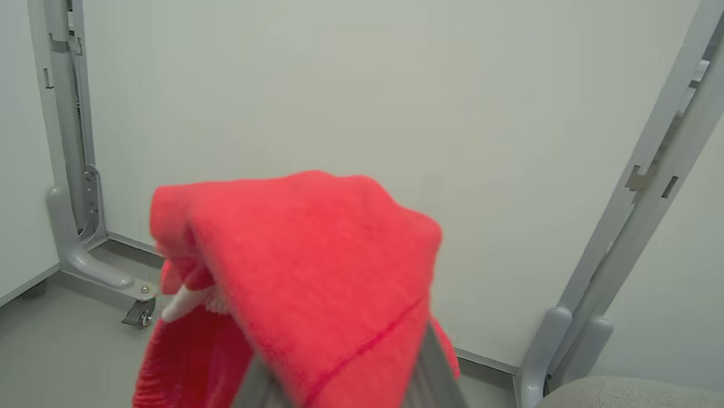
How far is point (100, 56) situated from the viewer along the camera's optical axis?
26.72 inches

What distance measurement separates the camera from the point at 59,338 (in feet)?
2.260

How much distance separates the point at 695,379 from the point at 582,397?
44.3 centimetres

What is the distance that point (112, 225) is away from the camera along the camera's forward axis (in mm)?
848

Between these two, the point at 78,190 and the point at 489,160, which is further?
the point at 78,190

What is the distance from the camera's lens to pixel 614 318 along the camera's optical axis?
680 mm

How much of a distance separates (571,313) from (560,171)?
25.4cm

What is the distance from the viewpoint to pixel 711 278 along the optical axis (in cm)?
61.7

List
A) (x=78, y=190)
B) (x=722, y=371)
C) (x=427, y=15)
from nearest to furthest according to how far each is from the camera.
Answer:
(x=427, y=15) → (x=722, y=371) → (x=78, y=190)

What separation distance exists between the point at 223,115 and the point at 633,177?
2.206 feet

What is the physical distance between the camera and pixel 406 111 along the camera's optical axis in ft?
1.994

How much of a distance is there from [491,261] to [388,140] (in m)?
0.275

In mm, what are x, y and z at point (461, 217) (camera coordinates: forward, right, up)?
(662, 167, -23)

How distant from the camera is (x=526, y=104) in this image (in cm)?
57.0

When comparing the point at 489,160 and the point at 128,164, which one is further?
the point at 128,164

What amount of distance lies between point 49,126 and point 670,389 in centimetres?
96.3

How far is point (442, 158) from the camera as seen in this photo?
0.629 metres

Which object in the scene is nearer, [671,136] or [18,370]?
[671,136]

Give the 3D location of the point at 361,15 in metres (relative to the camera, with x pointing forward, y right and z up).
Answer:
(0.558, 0.000, 0.285)

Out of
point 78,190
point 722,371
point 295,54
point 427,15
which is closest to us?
point 427,15

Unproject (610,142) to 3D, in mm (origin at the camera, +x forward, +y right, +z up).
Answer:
(570, 362, 89)

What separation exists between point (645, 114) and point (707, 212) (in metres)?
0.177

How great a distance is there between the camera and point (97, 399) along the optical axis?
2.014 feet
